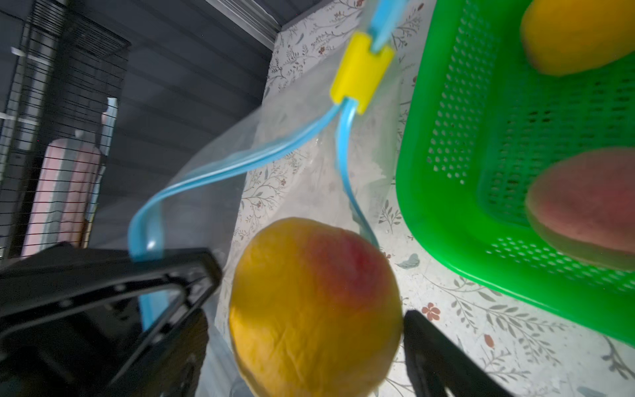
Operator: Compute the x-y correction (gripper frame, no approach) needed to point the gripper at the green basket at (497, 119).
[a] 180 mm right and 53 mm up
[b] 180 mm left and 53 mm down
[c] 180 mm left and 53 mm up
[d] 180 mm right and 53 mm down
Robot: a
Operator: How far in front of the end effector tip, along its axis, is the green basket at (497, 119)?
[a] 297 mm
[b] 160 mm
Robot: b
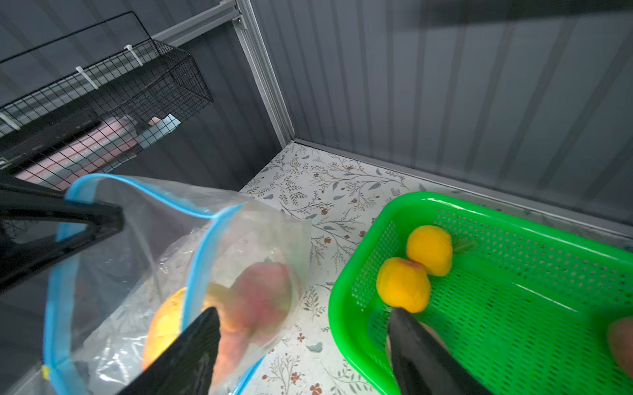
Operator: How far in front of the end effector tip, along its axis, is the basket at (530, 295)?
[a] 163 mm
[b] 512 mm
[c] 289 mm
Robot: a
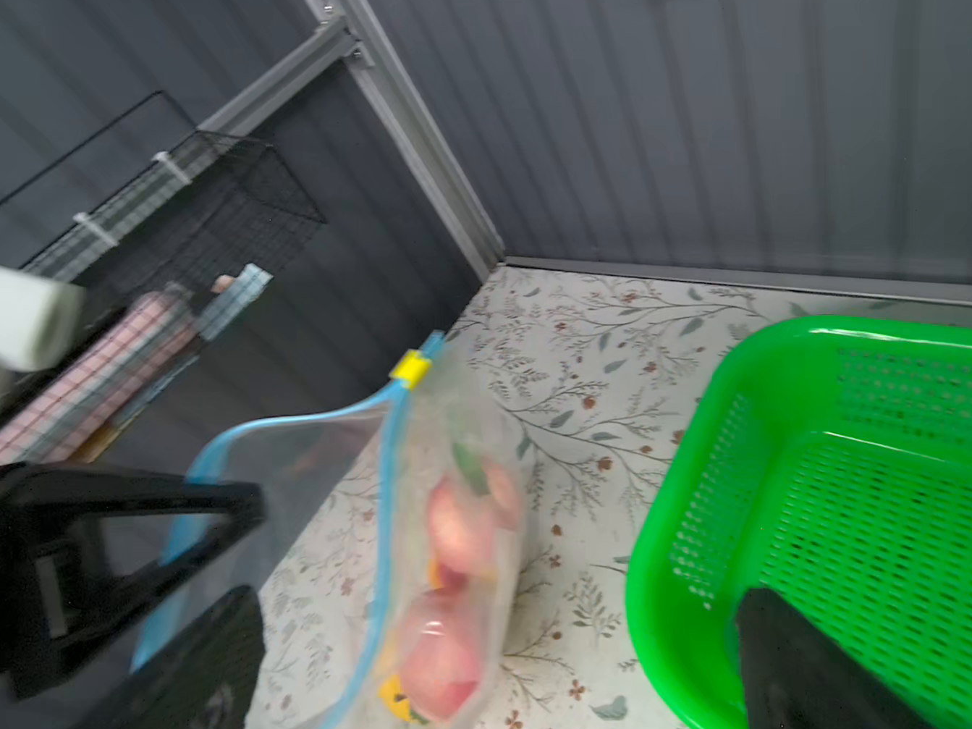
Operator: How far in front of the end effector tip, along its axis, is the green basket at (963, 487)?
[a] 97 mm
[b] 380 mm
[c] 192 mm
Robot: c
